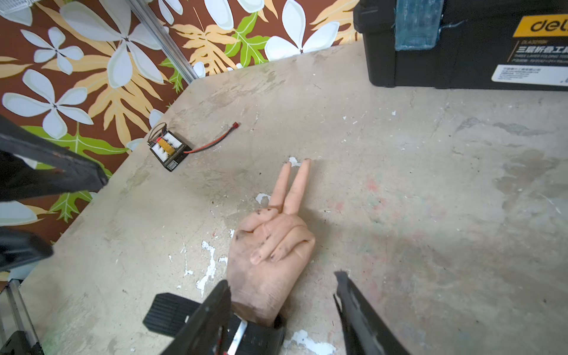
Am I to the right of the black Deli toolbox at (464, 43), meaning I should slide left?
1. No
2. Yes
1.
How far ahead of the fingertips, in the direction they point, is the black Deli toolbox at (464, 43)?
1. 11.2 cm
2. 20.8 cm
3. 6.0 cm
2.
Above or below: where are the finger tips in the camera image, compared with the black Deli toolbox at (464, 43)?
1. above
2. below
2.
